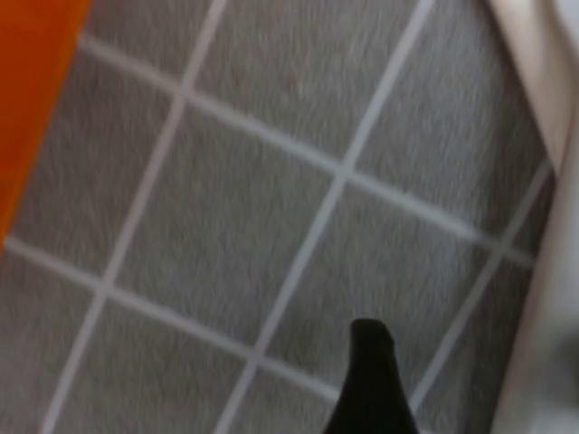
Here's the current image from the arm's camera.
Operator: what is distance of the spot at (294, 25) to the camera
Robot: 13.6 cm
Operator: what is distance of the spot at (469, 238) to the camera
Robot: 14.3 cm
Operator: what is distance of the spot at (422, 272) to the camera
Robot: 14.5 cm
